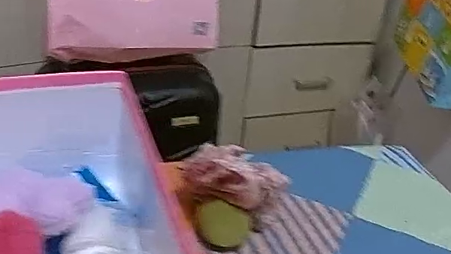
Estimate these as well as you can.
Suppose something hits the green ball on the side opposite the purple plush. Does the green ball move left or right in the image?
left
If this photo were rotated 90 degrees clockwise, would the green ball be below or above the purple plush?
below
